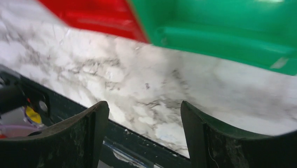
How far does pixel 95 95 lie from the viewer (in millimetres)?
271

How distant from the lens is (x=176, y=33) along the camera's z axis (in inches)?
4.92

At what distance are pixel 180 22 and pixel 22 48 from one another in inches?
14.25

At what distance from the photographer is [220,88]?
16.8 cm

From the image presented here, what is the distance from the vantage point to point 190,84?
183 mm

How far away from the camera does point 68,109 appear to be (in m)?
0.33

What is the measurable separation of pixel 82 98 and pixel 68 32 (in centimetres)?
12.1

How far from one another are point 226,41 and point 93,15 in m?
0.13

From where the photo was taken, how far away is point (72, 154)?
0.08 meters

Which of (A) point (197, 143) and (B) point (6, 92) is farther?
(B) point (6, 92)

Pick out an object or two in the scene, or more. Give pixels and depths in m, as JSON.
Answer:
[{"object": "green bin", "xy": [224, 38], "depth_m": 0.113}, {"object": "red bin", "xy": [95, 16], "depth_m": 0.153}]

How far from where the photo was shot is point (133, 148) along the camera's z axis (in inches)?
10.90

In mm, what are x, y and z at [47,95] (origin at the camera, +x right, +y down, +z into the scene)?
(-237, 25, 351)

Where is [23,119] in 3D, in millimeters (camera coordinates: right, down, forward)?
(-376, 103, 450)

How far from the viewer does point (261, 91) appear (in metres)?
0.15

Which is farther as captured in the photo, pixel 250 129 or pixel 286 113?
pixel 250 129

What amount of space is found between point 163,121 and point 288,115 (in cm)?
14.1

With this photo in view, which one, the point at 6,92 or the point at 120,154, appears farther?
the point at 6,92
